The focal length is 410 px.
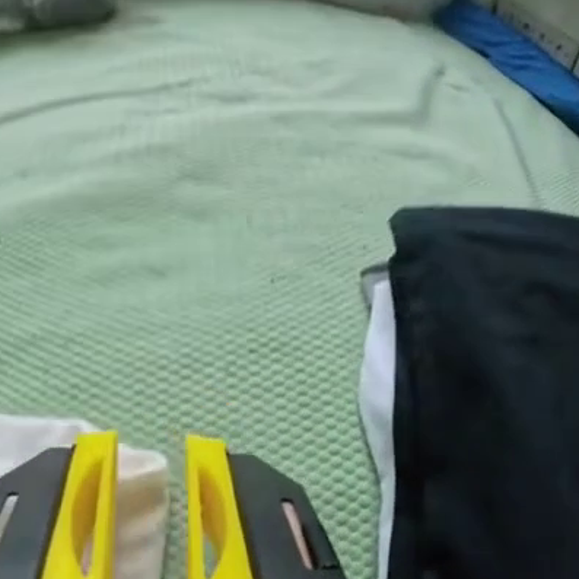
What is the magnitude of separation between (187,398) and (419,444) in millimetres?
135

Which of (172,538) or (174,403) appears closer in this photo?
(172,538)

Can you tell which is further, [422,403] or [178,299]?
[178,299]

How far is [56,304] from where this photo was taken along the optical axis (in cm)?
26.9

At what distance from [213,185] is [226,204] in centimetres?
2.9

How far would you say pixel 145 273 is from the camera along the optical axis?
0.303 metres

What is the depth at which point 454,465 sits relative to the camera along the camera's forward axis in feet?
0.595

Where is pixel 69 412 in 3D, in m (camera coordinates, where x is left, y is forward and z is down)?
(0.132, 0.216, 0.068)

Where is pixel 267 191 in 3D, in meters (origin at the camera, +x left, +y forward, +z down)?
(0.017, 0.387, -0.089)

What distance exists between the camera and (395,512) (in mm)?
194

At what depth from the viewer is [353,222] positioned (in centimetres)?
37.6

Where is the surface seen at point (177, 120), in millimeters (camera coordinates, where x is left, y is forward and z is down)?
(113, 464, -200)

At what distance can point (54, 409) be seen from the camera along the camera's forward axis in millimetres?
215

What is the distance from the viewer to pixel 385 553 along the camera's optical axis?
0.610 ft

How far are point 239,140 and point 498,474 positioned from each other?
385 millimetres

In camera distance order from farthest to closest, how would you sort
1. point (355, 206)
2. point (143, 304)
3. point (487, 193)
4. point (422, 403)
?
point (487, 193) > point (355, 206) > point (143, 304) > point (422, 403)

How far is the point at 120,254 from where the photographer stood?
0.312 m

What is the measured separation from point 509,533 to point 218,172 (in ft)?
1.179

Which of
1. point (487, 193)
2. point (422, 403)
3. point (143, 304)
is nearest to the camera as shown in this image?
point (422, 403)

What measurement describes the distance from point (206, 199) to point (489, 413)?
0.279 metres

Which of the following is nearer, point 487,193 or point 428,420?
point 428,420

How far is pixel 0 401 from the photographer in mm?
212

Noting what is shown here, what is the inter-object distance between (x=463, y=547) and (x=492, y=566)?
1.6 centimetres
